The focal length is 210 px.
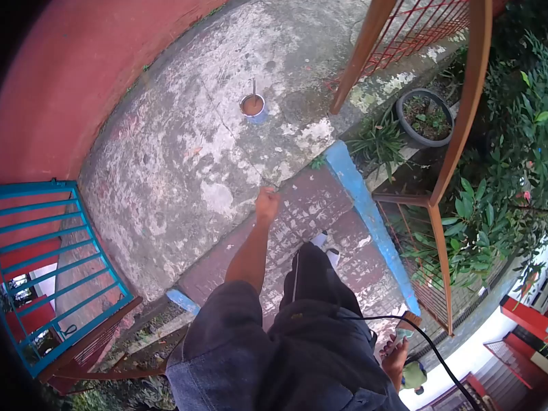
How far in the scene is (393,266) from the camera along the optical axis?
1562 millimetres

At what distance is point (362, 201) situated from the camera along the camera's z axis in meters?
1.20

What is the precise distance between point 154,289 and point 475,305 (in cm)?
496.1

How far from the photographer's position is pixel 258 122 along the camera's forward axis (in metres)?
0.91

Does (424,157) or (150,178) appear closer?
(150,178)

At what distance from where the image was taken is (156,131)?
970 millimetres

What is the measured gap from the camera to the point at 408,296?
1.81 m

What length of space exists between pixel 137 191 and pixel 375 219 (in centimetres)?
150.4

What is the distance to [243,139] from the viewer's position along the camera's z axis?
36.81 inches

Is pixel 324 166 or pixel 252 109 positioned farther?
pixel 324 166

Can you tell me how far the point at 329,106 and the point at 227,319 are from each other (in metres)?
0.94

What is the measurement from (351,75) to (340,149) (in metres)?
0.55

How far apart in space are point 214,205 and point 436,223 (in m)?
0.96

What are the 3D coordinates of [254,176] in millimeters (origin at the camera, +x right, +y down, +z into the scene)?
(-88, -130, 950)

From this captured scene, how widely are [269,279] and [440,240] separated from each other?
1.16 m

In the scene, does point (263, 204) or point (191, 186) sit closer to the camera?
point (263, 204)

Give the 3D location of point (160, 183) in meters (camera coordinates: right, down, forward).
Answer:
(-0.610, -0.115, 1.007)

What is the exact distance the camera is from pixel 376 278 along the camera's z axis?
167.8 cm

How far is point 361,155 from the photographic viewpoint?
1.51 metres

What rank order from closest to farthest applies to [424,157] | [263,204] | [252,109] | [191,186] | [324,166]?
[263,204], [252,109], [191,186], [324,166], [424,157]

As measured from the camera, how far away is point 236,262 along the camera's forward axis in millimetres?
470

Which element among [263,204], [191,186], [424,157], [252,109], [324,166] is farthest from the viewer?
[424,157]

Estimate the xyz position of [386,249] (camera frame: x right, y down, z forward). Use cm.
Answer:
(87.5, 34.9, 145.8)
